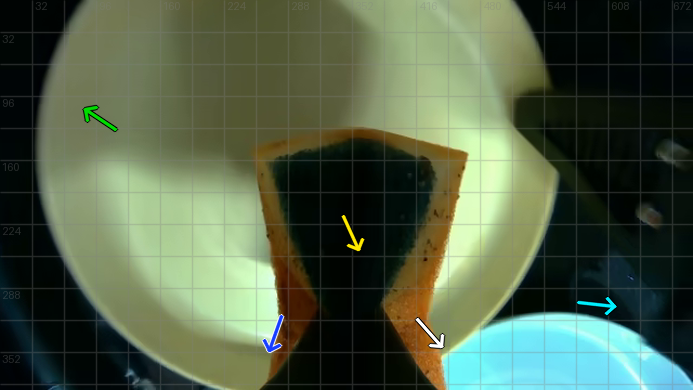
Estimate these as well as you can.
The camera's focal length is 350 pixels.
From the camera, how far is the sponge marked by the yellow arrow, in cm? 7.6cm
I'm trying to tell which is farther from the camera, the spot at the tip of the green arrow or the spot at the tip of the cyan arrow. The spot at the tip of the cyan arrow
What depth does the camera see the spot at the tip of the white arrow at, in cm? 16.9cm
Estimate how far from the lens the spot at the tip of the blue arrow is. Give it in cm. 16.1cm
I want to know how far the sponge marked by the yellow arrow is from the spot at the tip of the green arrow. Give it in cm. 10.9cm
